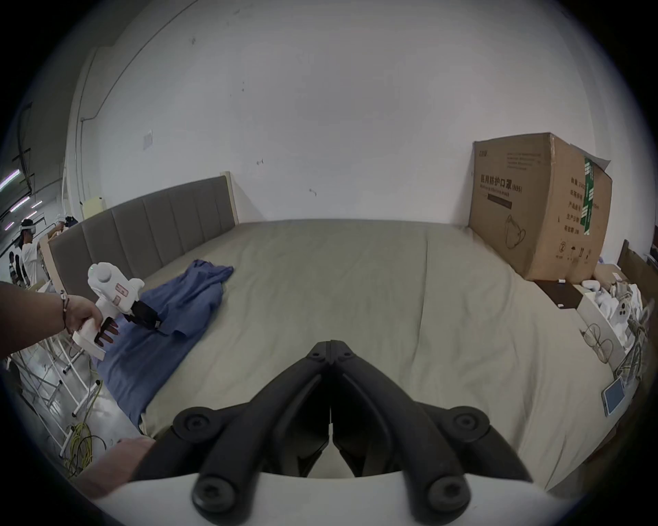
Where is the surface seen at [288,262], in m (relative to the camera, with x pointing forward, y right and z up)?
(0.644, -0.135, 0.003)

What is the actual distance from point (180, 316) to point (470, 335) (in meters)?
0.65

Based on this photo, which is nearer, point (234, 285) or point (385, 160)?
point (234, 285)

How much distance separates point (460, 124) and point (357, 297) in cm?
107.6

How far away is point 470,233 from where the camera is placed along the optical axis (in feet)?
2.72

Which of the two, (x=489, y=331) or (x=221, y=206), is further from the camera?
(x=221, y=206)

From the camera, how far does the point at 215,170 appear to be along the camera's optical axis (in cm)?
114.6

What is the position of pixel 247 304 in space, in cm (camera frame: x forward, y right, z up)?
(44.8, -20.0, -10.3)

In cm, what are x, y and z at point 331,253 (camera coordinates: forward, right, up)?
(67.9, 0.9, 3.4)

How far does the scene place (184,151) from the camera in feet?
3.65

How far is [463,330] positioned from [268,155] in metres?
1.25

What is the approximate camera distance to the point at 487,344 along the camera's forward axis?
27.3 cm

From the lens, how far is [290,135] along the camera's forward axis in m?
0.96

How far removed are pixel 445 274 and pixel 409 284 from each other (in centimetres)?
13.6

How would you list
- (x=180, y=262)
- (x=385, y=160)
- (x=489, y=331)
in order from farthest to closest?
(x=385, y=160), (x=180, y=262), (x=489, y=331)

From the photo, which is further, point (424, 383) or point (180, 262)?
point (180, 262)

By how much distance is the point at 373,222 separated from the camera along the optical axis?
3.334 feet

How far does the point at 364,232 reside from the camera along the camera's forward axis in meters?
0.86

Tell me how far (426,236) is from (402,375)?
69.4 cm

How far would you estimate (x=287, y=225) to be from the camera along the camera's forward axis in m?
1.06

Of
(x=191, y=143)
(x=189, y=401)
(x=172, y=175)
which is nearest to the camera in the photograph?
(x=189, y=401)

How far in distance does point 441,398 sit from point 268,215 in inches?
50.13

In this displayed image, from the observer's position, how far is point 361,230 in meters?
0.88
